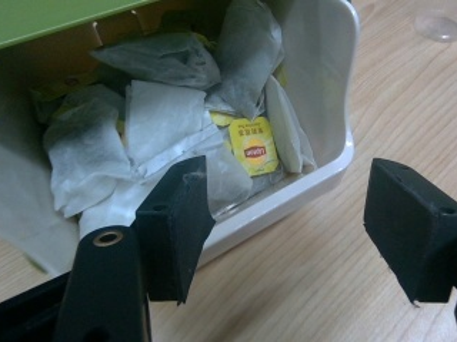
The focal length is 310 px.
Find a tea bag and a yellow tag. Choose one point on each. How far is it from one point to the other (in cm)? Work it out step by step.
Tea bag: pixel (167, 59), depth ≈ 15.2 cm
Yellow tag: pixel (254, 151), depth ≈ 18.0 cm
Difference across the image ≈ 6.1 cm
Depth difference = 18.0 - 15.2 = 2.8 cm
Straight-line distance = sqrt(difference across the image^2 + depth difference^2) = sqrt(6.1^2 + 2.8^2) = 6.7 cm
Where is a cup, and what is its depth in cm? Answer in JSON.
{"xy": [446, 17], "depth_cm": 27.9}
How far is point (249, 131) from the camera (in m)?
0.179
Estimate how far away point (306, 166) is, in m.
0.169
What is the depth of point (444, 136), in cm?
23.1
